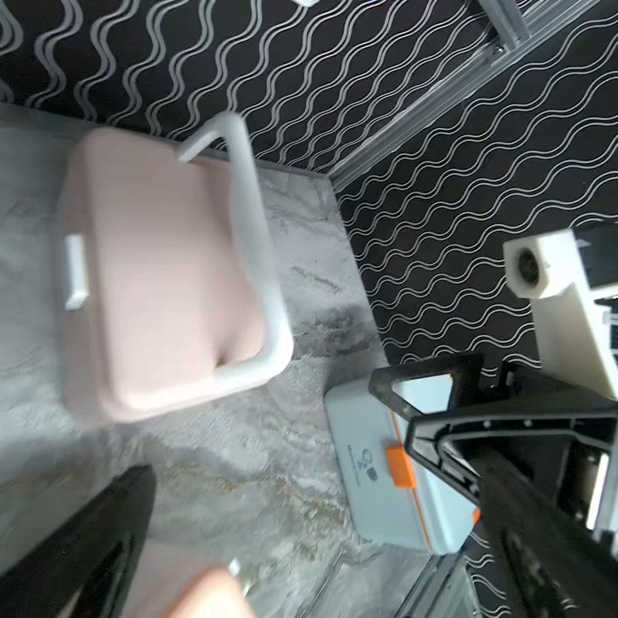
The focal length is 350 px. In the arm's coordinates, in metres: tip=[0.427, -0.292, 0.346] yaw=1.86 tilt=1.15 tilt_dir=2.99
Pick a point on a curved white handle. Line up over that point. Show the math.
Curved white handle: pixel (241, 374)
Going straight down, the gripper lands at: (59, 495)
Error right in the image ≈ 0.072 m
Error up in the image ≈ 0.081 m
Image right, in the arm's axes = (cos(yaw), sin(yaw)) = (cos(1.86), sin(1.86)) = (-0.285, 0.958)
Image up, in the arm's axes = (-sin(yaw), cos(yaw)) = (-0.958, -0.285)
Move = error right × image right + error up × image up = 0.072 × (-0.285, 0.958) + 0.081 × (-0.958, -0.285) = (-0.098, 0.046) m
Goal = tip + move = (0.427, -0.292) + (-0.098, 0.046) = (0.329, -0.246) m
Length of the move = √((-0.098)² + 0.046²) = 0.108 m
Already lined up (within 0.02 m)? 0.108 ≥ 0.02, so no
